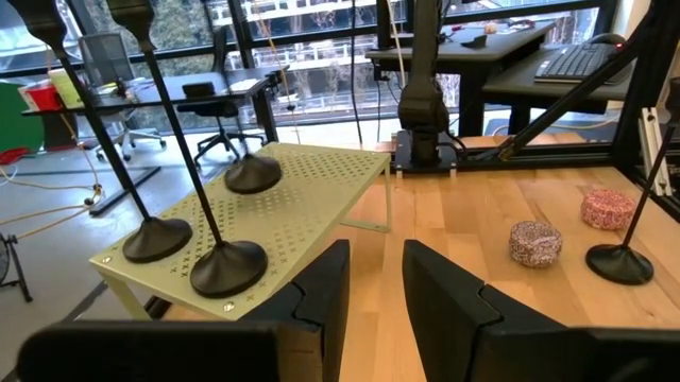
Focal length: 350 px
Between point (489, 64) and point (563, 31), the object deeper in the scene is point (563, 31).
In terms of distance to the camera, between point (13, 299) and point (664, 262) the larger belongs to point (13, 299).
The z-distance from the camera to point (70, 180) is 3.20 metres.
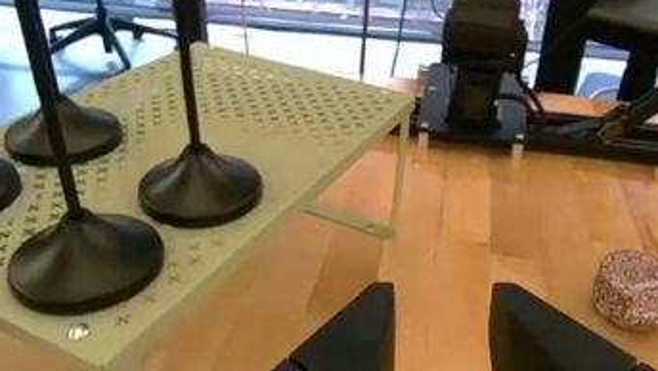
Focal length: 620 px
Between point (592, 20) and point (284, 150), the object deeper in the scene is point (592, 20).
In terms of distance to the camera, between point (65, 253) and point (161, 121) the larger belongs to point (161, 121).
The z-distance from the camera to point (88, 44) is 3.32 metres.
